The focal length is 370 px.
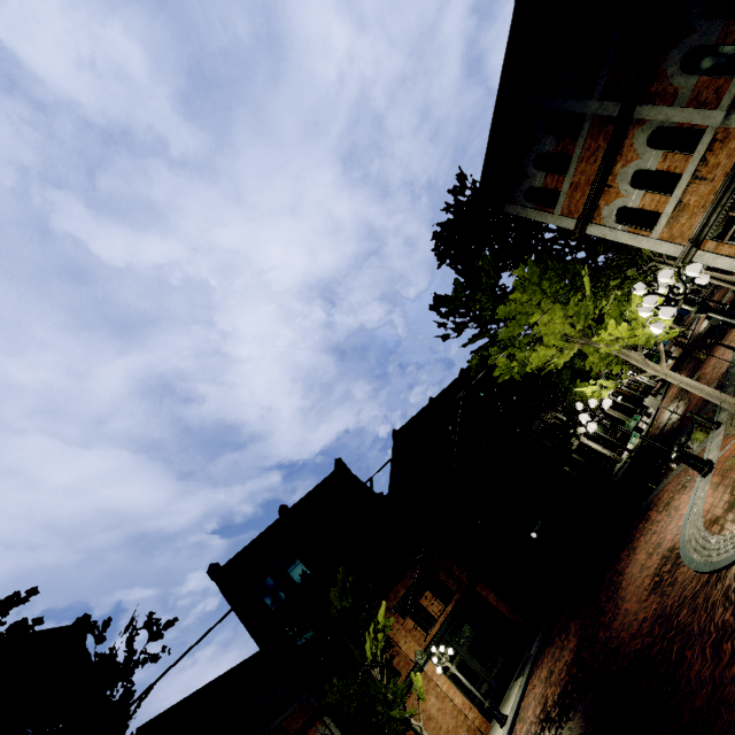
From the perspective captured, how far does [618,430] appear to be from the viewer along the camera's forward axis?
3077cm

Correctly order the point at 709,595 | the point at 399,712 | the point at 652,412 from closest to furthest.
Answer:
the point at 709,595 < the point at 399,712 < the point at 652,412

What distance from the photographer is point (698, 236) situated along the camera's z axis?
983 cm

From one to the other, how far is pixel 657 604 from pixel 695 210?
10106 millimetres

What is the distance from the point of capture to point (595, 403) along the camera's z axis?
1167 cm

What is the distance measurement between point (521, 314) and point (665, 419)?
16.2 m

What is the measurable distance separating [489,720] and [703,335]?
93.8 feet

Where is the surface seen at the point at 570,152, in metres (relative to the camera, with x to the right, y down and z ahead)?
(6.03, -6.41, 10.94)

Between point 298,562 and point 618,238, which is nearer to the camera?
point 618,238

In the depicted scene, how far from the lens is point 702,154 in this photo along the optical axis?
9.09 m

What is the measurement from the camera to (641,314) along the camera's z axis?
7.55 metres

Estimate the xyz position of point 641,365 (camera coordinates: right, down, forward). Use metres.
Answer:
(8.82, -0.06, 11.84)

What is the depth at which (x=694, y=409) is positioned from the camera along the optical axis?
16797 mm

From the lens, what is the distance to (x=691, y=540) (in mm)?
9148

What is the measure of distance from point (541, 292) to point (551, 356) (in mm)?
2333

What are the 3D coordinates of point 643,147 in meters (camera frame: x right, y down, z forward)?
(7.35, -5.85, 9.77)

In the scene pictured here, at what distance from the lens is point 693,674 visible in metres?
6.27

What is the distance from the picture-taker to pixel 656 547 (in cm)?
1129

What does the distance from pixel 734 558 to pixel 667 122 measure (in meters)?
10.1

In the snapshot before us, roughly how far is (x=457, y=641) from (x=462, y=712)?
2791 mm

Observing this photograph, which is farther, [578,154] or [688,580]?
[578,154]

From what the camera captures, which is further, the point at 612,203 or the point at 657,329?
the point at 612,203

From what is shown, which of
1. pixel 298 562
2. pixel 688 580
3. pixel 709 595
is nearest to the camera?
pixel 709 595
